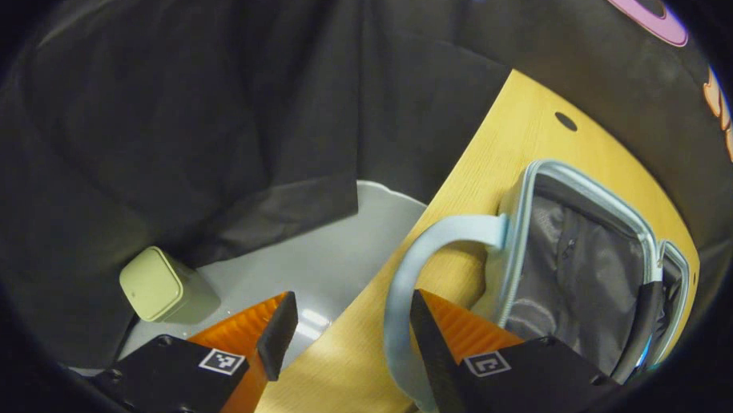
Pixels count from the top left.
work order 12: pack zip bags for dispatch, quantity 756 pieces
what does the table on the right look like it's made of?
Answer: light wood or wood laminate
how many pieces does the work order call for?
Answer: 756 pieces
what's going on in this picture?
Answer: a gripper with orange and black fingers is reaching toward an open bag with a light blue handle on a table, with a small pale green box off to the left and dark fabric behind.
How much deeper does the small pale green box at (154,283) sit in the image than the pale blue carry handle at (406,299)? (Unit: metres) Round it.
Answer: 0.29 metres
